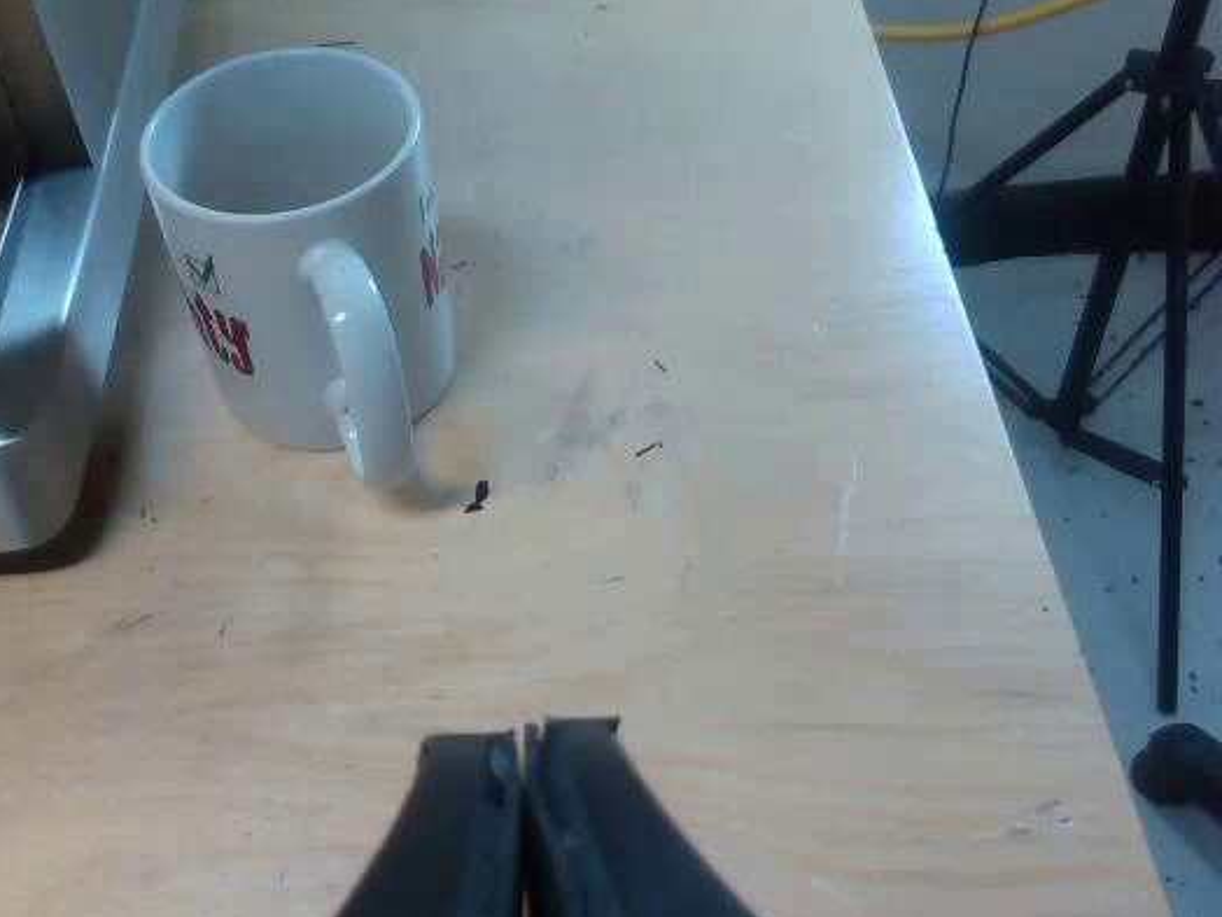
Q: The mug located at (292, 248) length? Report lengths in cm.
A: Approx. 12.3 cm.
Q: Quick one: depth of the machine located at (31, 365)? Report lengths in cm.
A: Approx. 41.8 cm.
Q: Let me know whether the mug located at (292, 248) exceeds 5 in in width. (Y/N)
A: N.
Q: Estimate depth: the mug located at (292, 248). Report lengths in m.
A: Approx. 0.391 m.
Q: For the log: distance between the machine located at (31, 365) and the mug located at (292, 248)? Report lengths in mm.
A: Approx. 89 mm.
